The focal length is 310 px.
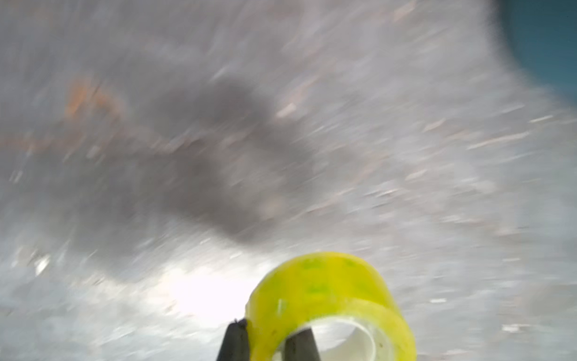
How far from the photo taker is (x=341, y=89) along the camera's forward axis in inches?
5.58

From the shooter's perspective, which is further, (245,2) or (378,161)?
(378,161)

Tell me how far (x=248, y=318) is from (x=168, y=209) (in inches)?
2.26

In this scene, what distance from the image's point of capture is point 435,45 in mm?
155

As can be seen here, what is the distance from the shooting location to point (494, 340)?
22.1cm

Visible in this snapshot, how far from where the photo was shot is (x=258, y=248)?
0.143 metres

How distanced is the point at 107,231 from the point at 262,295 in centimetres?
7.0

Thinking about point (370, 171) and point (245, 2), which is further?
point (370, 171)

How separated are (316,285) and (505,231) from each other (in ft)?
0.558

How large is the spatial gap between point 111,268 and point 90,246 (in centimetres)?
1.1

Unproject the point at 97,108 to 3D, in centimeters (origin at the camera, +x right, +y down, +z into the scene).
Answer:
(-6.9, -2.4, 10.7)

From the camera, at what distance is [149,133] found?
11.5 centimetres

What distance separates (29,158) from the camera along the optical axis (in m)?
0.102

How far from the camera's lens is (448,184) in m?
0.178

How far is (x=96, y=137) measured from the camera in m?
0.108

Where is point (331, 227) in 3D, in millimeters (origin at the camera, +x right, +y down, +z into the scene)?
(20, 21, 155)

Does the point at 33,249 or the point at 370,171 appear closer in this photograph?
the point at 33,249

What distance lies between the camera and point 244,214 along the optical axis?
137mm

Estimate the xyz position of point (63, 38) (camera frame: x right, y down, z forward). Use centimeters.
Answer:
(-7.6, -4.5, 9.8)

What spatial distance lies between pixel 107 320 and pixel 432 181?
0.166 meters
